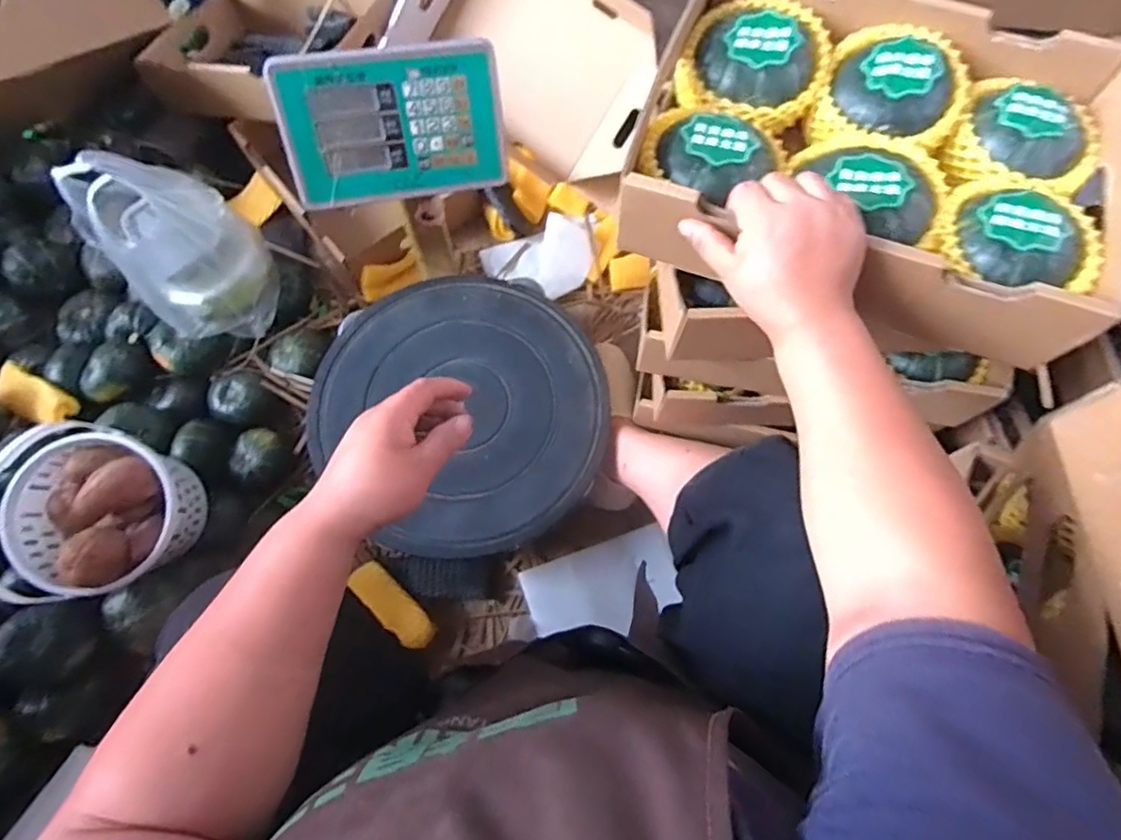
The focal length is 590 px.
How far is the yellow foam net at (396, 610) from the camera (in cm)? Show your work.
Edges: (354, 570), (428, 645)
Physical size ≈ 13.6 cm
Size in the image = √((428 - 354)² + (645 - 570)²) = 105 px
Depth = focal length · physical size / size in the image = 590 · 13.6 / 105 = 76.4 cm
